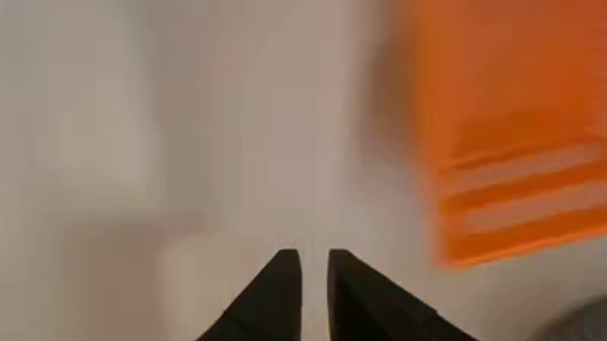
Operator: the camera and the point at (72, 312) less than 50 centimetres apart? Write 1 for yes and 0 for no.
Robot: 1
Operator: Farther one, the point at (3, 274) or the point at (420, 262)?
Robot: It would be the point at (420, 262).
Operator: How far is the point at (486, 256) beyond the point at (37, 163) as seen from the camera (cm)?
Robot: About 3.5 centimetres further away.
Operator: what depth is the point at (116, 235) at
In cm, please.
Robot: 23.2 centimetres.
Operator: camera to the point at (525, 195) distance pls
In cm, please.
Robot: Roughly 25.7 centimetres.
